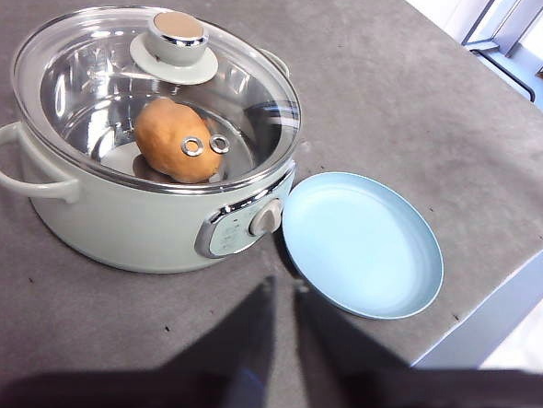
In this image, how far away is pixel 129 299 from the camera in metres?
0.383

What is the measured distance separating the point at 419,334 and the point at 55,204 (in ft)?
1.219

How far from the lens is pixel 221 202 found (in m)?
0.323

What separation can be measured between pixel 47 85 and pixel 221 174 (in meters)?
0.182

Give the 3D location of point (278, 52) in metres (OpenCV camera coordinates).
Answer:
(0.012, -0.262, 0.726)

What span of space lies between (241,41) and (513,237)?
46.0 centimetres

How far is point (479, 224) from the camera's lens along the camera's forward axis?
589 mm

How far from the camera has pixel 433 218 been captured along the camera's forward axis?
0.568 metres

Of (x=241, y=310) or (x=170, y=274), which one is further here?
(x=170, y=274)

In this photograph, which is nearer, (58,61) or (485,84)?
(58,61)

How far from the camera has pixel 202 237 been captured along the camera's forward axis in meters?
0.343

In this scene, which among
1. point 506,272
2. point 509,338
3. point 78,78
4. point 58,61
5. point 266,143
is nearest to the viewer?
point 58,61

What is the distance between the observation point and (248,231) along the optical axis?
14.53 inches

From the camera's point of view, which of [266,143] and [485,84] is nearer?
[266,143]

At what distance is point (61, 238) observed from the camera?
37.8cm

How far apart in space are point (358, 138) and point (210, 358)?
0.588 meters

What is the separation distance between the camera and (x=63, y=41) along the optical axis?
1.194 ft

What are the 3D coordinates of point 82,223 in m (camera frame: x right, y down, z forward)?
(-0.149, 0.015, 0.335)

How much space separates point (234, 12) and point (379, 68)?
0.291 metres

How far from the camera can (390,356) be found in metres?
0.082

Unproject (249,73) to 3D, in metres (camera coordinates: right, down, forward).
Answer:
(-0.023, -0.141, 0.451)

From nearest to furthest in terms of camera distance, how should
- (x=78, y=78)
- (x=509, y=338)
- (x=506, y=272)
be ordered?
(x=78, y=78)
(x=509, y=338)
(x=506, y=272)

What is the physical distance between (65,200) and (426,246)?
1.290ft
